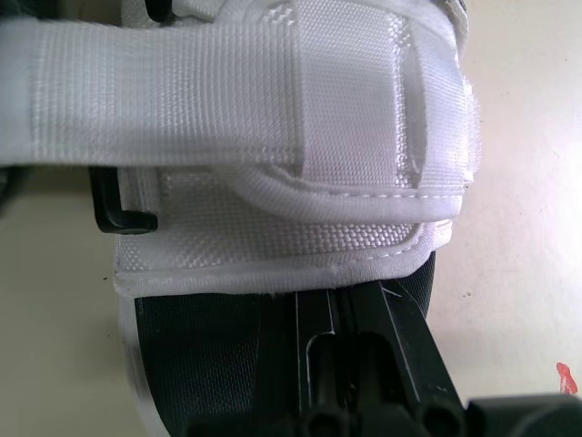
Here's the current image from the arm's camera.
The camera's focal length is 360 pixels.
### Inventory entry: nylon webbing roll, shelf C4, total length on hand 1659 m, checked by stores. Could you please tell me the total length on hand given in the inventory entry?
1659 m

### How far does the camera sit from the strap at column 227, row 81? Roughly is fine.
0.06 m

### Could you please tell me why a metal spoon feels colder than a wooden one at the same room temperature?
Metal conducts heat away from your hand faster than wood does.

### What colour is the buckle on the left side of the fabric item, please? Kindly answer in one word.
Black

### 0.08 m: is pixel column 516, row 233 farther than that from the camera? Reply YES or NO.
YES

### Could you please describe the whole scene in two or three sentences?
A fabric item with woven straps and stitched edges lies on a pale, smooth surface, with a plastic buckle visible on its left side. Dark gripper parts reach in from the bottom of the view, and there is a small red mark near the lower right corner.

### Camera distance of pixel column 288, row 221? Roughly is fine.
0.07 m

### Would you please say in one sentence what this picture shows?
It shows a close-up of a stitched fabric item with webbing straps on a light surface, with parts of a gripper at the bottom edge.

